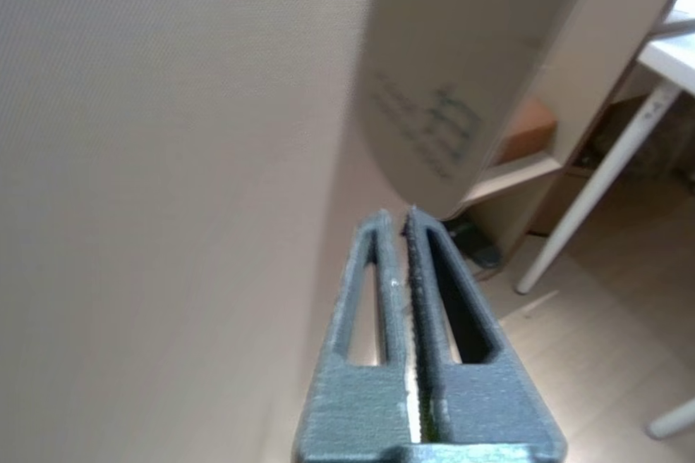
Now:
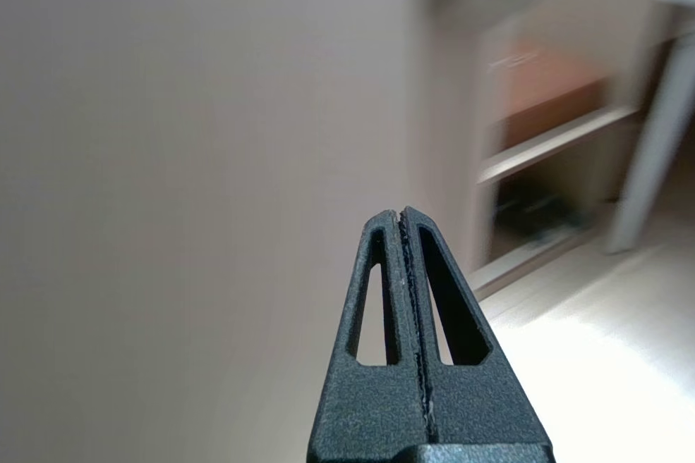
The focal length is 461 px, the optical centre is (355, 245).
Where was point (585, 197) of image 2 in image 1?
[507, 232]
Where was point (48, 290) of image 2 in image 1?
out of view
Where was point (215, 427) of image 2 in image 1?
out of view
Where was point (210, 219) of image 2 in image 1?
out of view
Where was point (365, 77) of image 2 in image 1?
[268, 160]
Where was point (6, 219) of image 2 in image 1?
out of view
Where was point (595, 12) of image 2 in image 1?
[566, 47]
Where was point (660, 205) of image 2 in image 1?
[572, 245]
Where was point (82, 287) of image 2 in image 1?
out of view
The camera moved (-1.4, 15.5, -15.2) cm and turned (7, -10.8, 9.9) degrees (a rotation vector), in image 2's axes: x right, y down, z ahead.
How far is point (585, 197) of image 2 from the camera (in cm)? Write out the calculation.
In image 1: (507, 232)
Lens distortion: small
With the camera's turn undone = (507, 232) rotated by (-7, 10.8, -9.9) degrees = (611, 253)
Disparity in y = 253 − 197 = 56 px
Pixels from centre = 253 − 245 = 8 px
Depth = (focal length × move down − pixels from centre × move ahead) ÷ disparity = (461 × 15.5 − 8 × (-15.2)) ÷ 56 = (7145.5 − (-121.6)) ÷ 56 = 7267.1 ÷ 56 = 129.8 cm
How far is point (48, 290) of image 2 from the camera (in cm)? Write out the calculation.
In image 1: out of view, so can't triangulate
Estimated depth ≈ 41.5 cm
